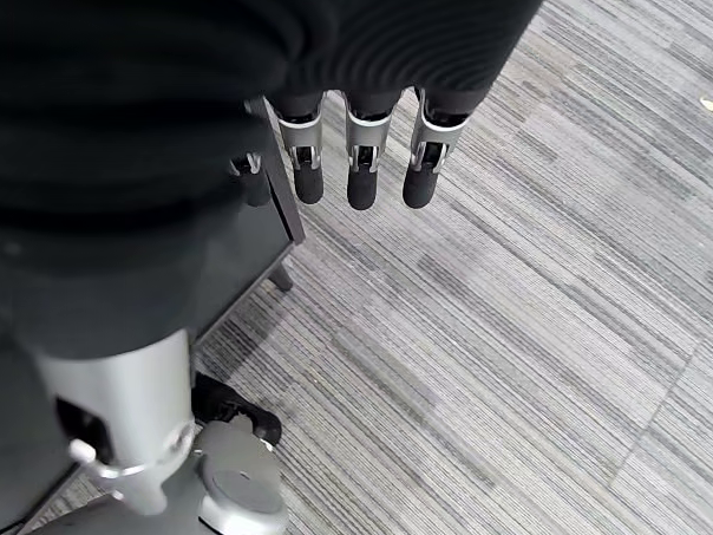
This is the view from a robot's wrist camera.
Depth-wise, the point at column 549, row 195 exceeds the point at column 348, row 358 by 103 mm.
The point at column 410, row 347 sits 587 mm from the camera.
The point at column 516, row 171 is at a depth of 686 mm.
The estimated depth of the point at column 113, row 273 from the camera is 61 mm.
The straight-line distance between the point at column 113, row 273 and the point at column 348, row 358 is 533 mm.
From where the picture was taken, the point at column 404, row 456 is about 543 mm away.
